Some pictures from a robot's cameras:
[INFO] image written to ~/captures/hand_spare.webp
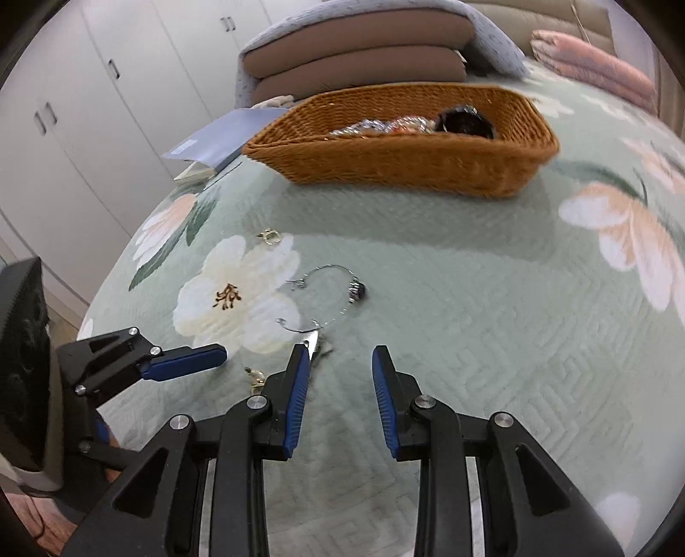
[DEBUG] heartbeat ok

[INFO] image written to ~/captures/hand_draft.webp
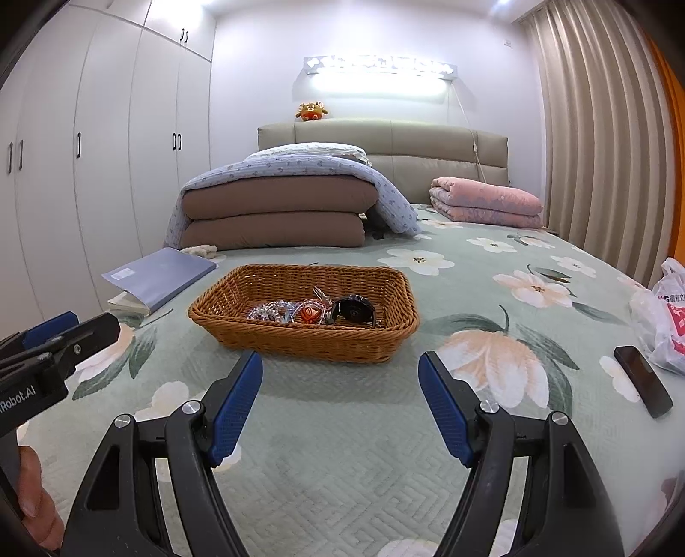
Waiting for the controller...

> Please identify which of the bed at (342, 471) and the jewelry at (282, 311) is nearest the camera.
The bed
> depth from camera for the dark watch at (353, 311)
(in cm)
Approx. 33.7 cm
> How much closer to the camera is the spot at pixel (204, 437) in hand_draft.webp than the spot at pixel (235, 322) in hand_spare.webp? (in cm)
11.7 cm
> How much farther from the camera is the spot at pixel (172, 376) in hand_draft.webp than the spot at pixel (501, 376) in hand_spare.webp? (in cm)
15.8 cm
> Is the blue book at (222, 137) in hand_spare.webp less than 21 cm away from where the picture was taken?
No
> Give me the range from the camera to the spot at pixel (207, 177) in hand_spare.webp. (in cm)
Approx. 39.6 cm
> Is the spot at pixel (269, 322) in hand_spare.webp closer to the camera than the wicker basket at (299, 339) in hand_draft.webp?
Yes
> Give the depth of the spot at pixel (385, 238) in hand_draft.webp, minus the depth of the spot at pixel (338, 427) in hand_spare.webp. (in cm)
72.9 cm
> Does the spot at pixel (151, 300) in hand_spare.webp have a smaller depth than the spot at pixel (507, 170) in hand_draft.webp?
Yes
